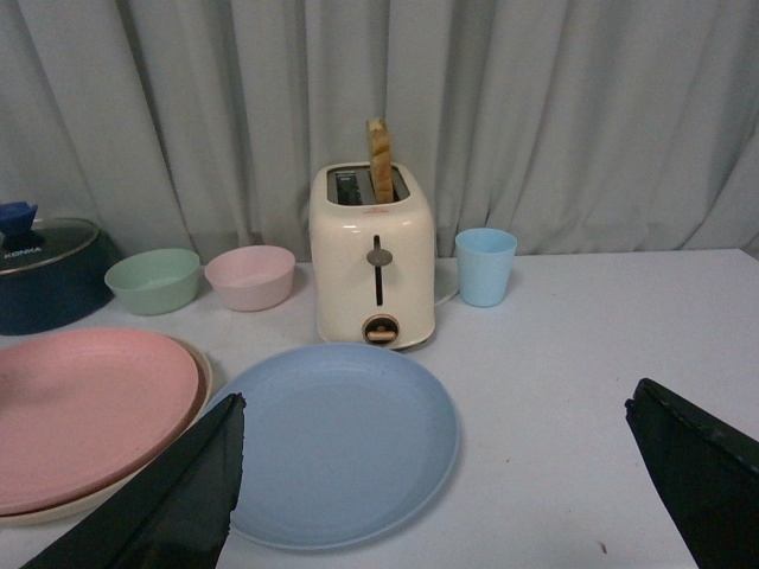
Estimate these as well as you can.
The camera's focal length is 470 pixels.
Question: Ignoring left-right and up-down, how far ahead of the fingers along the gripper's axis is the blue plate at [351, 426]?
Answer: 240 millimetres

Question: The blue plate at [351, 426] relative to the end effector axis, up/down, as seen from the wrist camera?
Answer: down 258 millimetres

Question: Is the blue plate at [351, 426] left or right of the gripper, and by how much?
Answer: left 35 millimetres

